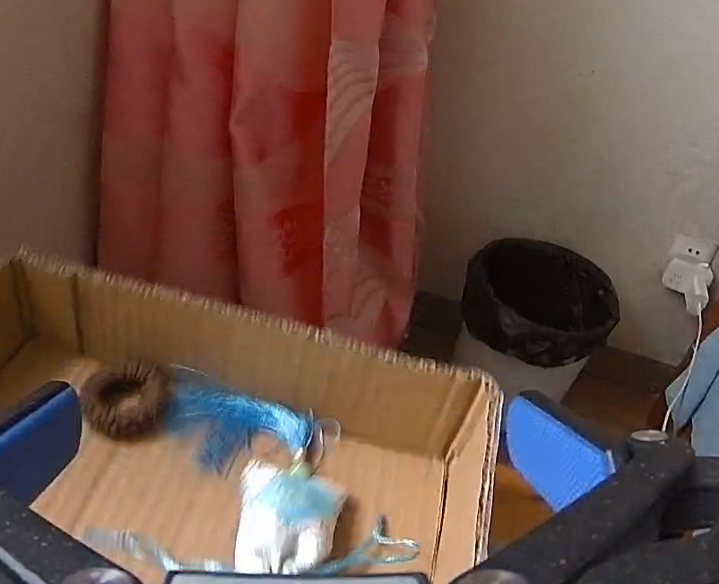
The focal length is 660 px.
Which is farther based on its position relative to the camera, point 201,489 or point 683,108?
point 683,108

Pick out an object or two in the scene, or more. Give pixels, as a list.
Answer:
- brown ring (127,401)

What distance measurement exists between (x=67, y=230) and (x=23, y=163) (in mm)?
135

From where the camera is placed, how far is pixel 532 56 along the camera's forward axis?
95.1cm

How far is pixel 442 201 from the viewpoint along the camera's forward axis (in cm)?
111.3

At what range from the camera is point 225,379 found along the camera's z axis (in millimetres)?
331

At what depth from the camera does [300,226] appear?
2.440 ft

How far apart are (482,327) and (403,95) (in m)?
0.381

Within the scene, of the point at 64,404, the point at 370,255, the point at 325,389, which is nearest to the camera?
the point at 64,404

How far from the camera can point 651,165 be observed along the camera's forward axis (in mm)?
1007

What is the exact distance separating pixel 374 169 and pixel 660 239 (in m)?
0.568

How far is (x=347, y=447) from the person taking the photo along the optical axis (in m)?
0.334

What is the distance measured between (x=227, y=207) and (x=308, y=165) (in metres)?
0.101

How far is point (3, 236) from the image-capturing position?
0.582 meters

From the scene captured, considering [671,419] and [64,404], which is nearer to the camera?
[64,404]

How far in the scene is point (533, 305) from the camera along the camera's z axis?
1.104 metres

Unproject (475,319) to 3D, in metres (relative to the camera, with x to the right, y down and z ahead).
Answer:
(0.175, 0.043, 1.002)

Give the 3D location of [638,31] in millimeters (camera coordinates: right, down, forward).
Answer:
(430, -380, 892)
